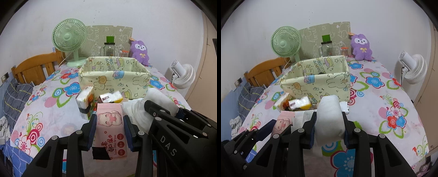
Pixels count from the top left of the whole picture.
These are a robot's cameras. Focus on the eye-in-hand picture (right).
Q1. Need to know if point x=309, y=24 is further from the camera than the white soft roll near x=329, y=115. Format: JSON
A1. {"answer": true}

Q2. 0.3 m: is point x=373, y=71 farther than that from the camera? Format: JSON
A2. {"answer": true}

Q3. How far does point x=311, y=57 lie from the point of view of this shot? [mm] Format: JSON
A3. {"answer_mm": 663}

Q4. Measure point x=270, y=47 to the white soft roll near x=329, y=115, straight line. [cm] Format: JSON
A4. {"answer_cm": 89.3}

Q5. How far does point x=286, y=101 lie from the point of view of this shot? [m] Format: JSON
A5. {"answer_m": 0.196}

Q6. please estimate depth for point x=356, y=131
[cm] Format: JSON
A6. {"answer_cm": 7.4}

